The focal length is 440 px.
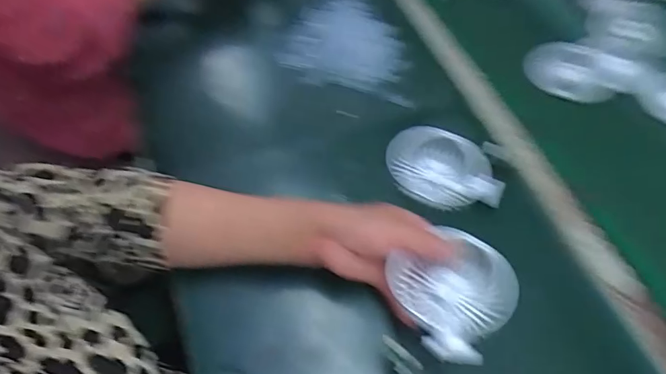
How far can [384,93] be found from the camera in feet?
1.870

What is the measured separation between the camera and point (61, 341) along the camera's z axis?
0.901 feet

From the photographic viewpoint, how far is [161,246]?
0.410 m

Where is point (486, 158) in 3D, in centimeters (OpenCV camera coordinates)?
(17.3, -3.2, 49.9)

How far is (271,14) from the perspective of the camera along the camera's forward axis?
657mm

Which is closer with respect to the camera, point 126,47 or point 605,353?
point 605,353

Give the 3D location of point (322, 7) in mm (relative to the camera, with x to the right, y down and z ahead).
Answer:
(-16, -267, 660)

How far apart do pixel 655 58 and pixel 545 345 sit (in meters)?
0.439

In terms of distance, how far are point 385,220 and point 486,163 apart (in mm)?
176

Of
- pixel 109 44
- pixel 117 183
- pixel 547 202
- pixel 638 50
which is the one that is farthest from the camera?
pixel 638 50

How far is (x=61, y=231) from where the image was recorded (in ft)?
1.115

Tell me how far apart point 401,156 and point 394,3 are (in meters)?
0.296

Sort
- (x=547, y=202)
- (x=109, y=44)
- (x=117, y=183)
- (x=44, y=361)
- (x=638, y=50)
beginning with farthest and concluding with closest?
(x=638, y=50), (x=109, y=44), (x=547, y=202), (x=117, y=183), (x=44, y=361)

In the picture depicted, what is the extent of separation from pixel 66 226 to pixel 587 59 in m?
0.645

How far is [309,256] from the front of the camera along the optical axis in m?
0.402

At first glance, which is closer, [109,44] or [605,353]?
[605,353]

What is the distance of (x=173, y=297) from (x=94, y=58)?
12.88 inches

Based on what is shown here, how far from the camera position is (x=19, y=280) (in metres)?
0.273

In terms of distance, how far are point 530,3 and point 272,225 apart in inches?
21.86

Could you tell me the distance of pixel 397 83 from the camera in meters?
0.576

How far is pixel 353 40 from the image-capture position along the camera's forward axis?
0.618m

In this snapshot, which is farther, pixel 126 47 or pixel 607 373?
pixel 126 47

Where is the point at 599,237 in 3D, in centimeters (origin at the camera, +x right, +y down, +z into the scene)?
(28.5, 5.4, 47.4)
